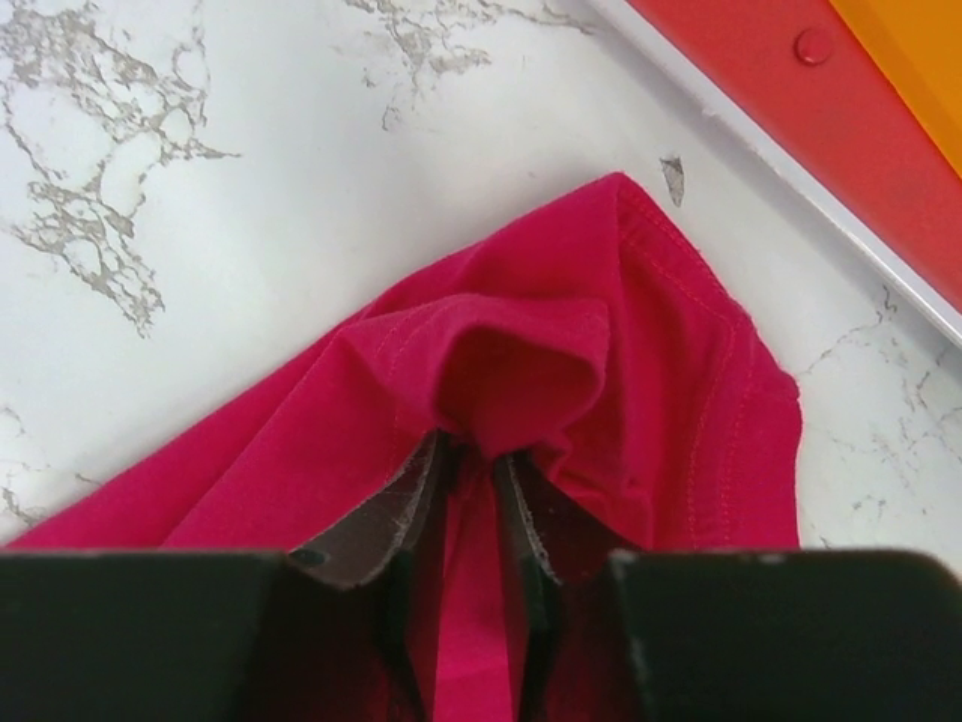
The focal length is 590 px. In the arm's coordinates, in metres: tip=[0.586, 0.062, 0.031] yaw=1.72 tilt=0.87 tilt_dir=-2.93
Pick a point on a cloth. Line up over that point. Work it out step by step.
Cloth: pixel (579, 339)
Spot straight below the gripper: (470, 444)
Gap right in the picture ≈ 0.026 m
Gap up in the picture ≈ 0.025 m
Picture right, in the arm's axes = (cos(yaw), sin(yaw)) = (cos(1.72), sin(1.72)) = (-0.149, 0.989)
Picture up, in the arm's axes = (-sin(yaw), cos(yaw)) = (-0.989, -0.149)
Move = gap right × picture right + gap up × picture up = 0.026 × (-0.149, 0.989) + 0.025 × (-0.989, -0.149) = (-0.029, 0.022) m
New position = tip + move = (0.586, 0.062) + (-0.029, 0.022) = (0.557, 0.084) m
Distance to move = √((-0.029)² + 0.022²) = 0.036 m
Lined up to begin with (within 0.02 m)? 0.036 ≥ 0.02, so no
